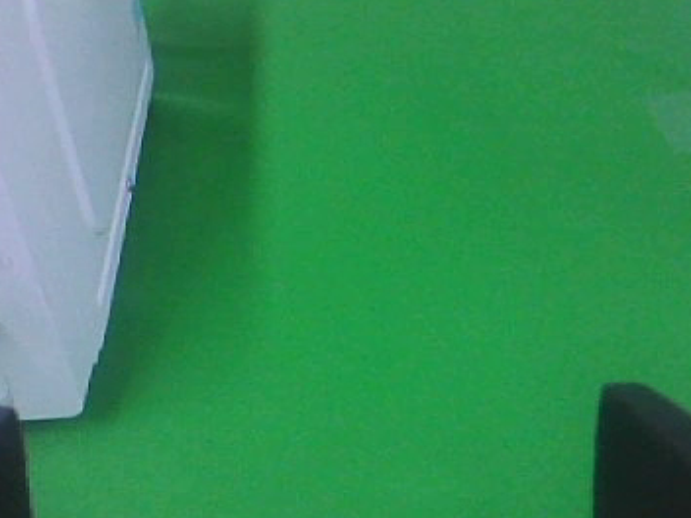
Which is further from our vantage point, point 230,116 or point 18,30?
point 230,116

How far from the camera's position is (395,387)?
469 millimetres

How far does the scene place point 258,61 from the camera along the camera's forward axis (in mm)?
640

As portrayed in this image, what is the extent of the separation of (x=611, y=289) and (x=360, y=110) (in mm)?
191

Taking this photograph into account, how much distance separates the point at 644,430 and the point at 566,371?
1.219 feet

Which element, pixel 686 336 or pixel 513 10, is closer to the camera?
pixel 686 336

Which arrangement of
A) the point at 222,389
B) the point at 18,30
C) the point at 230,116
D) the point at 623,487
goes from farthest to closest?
1. the point at 230,116
2. the point at 222,389
3. the point at 18,30
4. the point at 623,487

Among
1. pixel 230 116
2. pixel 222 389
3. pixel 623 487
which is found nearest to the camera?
pixel 623 487

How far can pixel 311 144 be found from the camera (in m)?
0.584

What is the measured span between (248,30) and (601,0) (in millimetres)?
249

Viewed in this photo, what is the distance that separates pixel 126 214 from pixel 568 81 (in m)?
0.292

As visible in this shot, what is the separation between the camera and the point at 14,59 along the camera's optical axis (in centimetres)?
36.8

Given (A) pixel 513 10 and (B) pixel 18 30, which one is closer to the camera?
(B) pixel 18 30

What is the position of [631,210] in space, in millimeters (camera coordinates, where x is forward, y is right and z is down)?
(546, 156, -27)

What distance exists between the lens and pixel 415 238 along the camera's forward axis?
53.2 centimetres

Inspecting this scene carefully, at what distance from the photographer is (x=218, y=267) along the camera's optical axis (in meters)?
0.518

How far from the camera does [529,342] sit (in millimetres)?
486

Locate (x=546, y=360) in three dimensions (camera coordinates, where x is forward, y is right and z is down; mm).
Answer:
(479, 96, 48)

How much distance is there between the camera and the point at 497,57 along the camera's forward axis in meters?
0.644

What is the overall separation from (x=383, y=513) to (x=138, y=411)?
12.3 cm

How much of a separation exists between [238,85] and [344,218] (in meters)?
0.138

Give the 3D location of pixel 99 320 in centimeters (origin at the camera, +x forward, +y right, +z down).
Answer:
(46.6, -11.8, 2.9)

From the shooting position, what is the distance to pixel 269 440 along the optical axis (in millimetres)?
450
